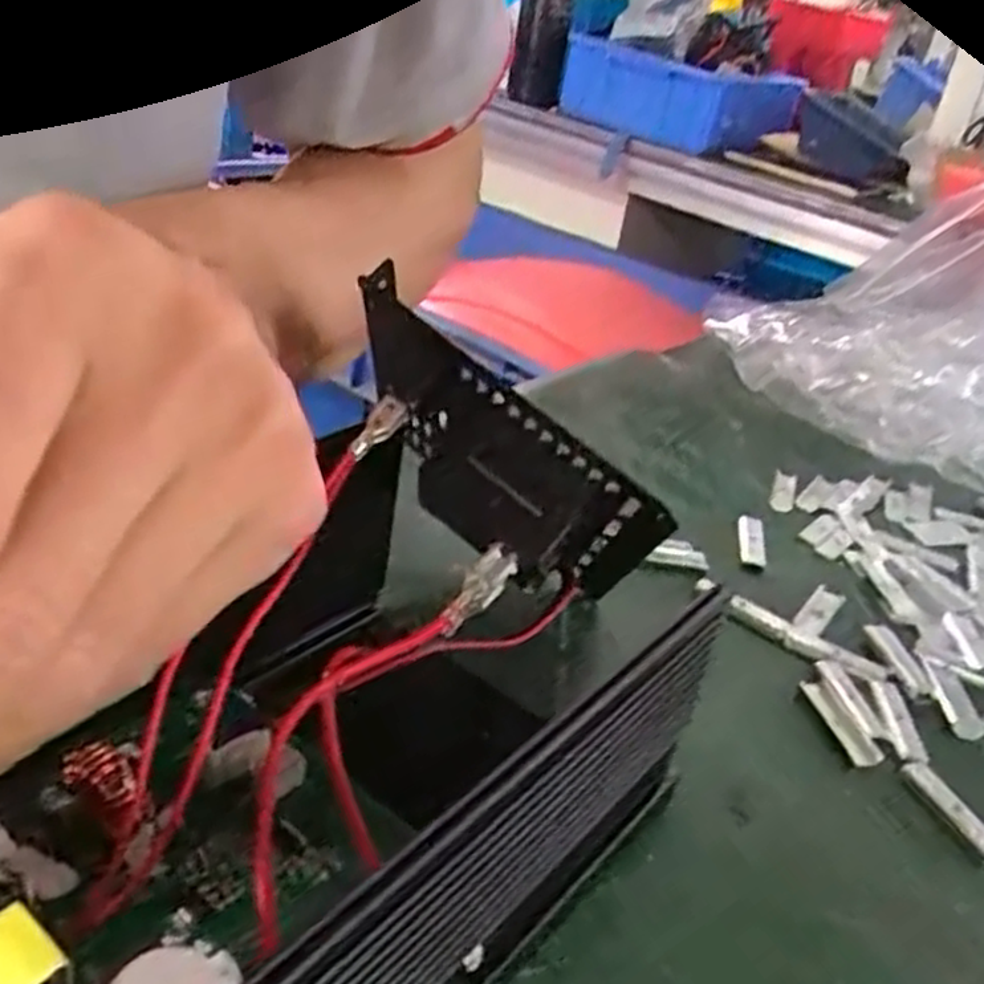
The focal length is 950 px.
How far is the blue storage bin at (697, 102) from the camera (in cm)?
102.3
